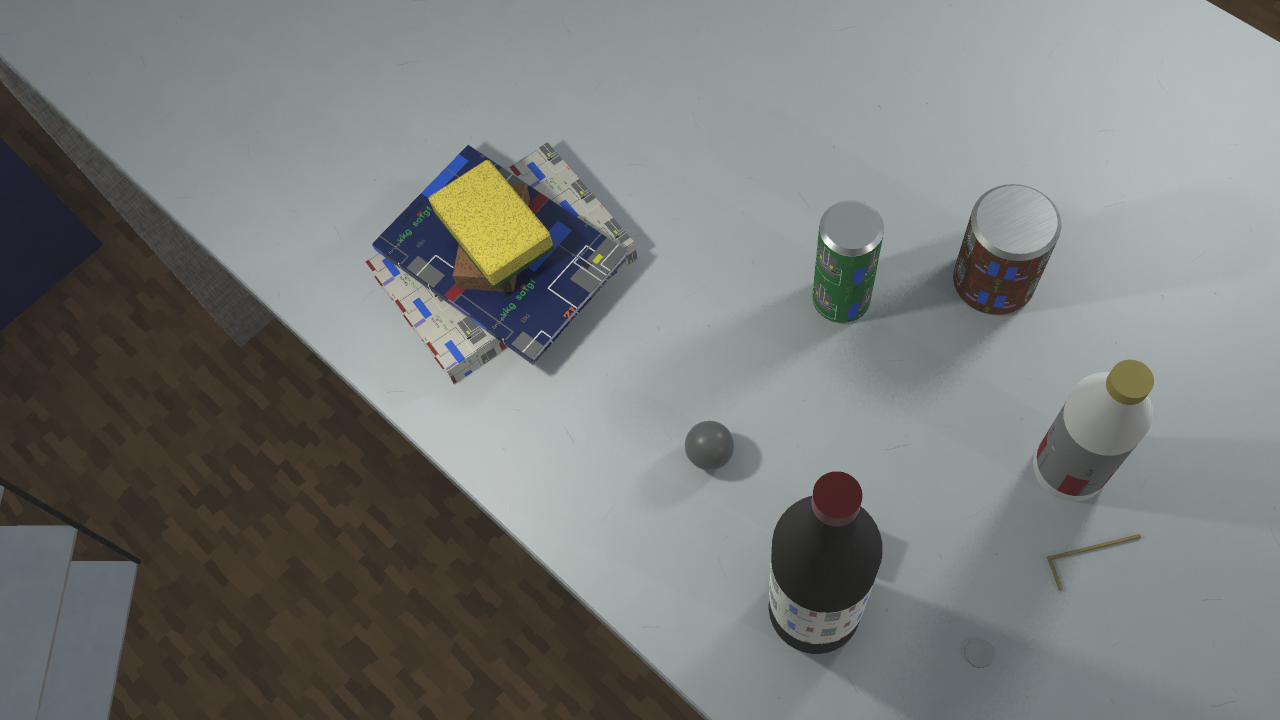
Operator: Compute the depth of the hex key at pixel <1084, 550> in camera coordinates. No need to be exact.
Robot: Estimated at 1023 mm.
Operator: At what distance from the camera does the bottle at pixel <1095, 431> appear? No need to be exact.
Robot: 921 mm or so.
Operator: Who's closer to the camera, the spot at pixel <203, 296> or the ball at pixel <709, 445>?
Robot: The ball at pixel <709, 445>.
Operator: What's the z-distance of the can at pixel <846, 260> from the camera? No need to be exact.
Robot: It's roughly 1018 mm from the lens.
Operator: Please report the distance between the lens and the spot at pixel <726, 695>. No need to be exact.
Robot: It's roughly 1001 mm from the lens.
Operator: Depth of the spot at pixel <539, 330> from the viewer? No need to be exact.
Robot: About 1103 mm from the camera.
